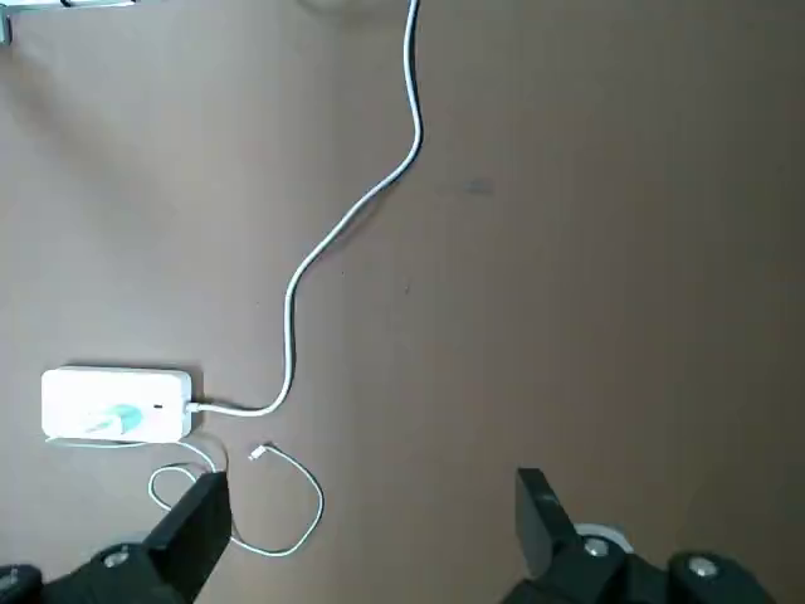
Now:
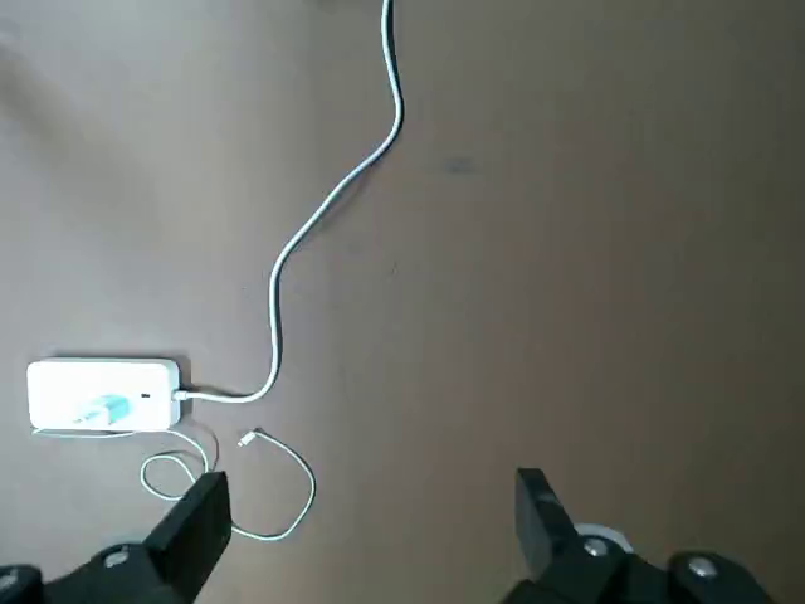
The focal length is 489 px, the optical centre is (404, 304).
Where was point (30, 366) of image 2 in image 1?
[45, 374]
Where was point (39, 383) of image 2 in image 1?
[53, 391]
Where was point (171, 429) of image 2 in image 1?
[182, 441]
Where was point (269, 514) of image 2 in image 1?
[277, 529]
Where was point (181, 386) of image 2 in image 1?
[193, 398]
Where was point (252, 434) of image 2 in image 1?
[262, 448]
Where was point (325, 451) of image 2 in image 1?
[334, 466]
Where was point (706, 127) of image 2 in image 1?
[717, 156]
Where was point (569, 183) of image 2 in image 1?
[582, 207]
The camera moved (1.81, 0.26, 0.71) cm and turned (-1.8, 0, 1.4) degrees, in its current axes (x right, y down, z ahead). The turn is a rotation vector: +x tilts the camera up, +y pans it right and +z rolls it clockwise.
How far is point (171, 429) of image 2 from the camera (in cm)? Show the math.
Same point in image 1: (182, 441)
Lens distortion: small
Corrected for the turn = (182, 441) rotated by (1.8, 0, -1.4) degrees = (187, 430)
Disparity in x = 187 - 171 = 16 px
Pixels from centre = 187 - 404 = -217 px
Depth = (focal length · move right - pixels from centre · move ahead) / disparity = (489 · 1.81 - (-217) · 0.71) / 16 = (885.09 - (-154.07)) / 16 = 1039.16 / 16 = 64.9 cm
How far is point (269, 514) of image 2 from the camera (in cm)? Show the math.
Same point in image 1: (277, 529)
Lens distortion: small
Corrected for the turn = (277, 529) rotated by (1.8, 0, -1.4) degrees = (284, 514)
Disparity in x = 284 - 269 = 15 px
Pixels from centre = 284 - 404 = -120 px
Depth = (focal length · move right - pixels from centre · move ahead) / disparity = (489 · 1.81 - (-120) · 0.71) / 15 = (885.09 - (-85.2)) / 15 = 970.29 / 15 = 64.7 cm
